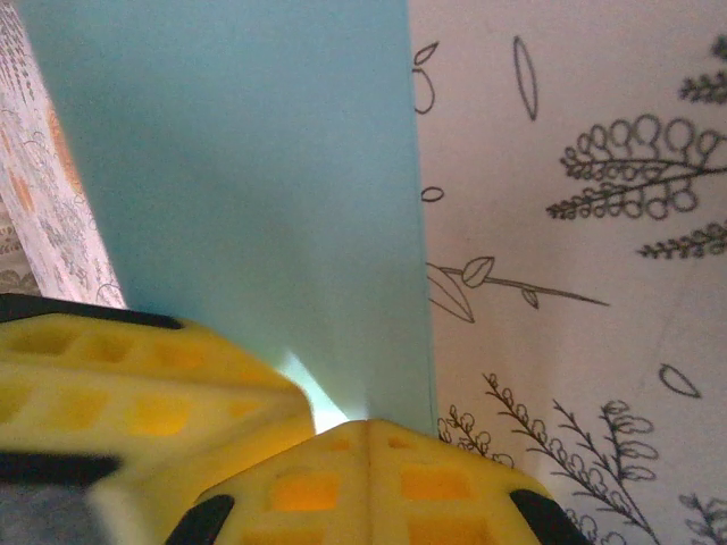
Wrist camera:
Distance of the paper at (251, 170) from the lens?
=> 9.2 cm, roughly.
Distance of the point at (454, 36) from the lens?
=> 5.1 cm, roughly.
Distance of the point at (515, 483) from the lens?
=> 6.4 cm, roughly.
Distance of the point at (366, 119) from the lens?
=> 6.5 cm, roughly.
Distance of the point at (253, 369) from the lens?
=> 9.3 cm, roughly.
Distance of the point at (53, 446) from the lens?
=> 6.2 cm, roughly.
